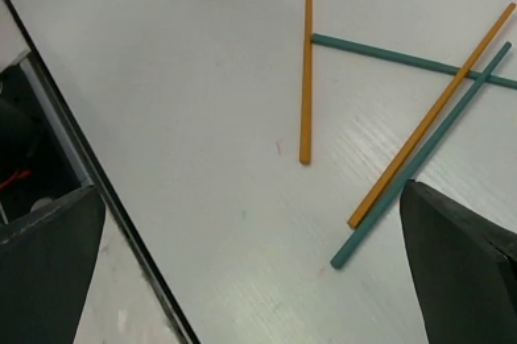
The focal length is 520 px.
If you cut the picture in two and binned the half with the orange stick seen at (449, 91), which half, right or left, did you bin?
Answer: right
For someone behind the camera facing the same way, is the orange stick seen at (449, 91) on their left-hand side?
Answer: no
